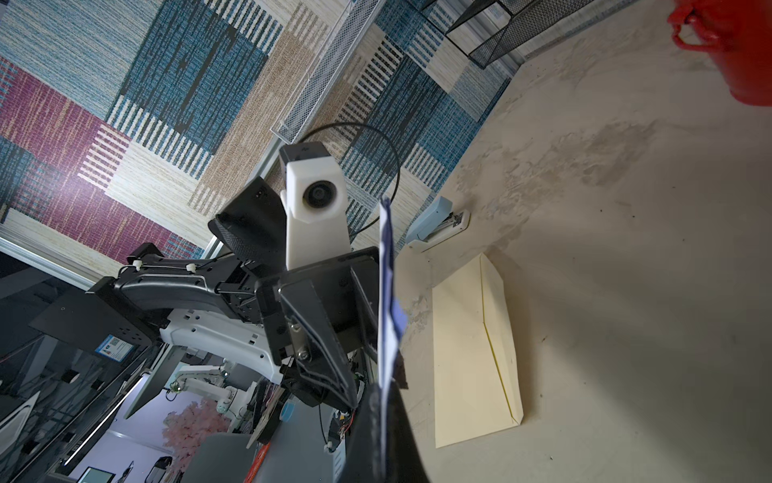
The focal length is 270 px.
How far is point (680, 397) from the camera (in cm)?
17.4
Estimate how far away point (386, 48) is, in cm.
68.2
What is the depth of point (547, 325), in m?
0.273
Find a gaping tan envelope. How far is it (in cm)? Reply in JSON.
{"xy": [478, 405], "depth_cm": 29.3}
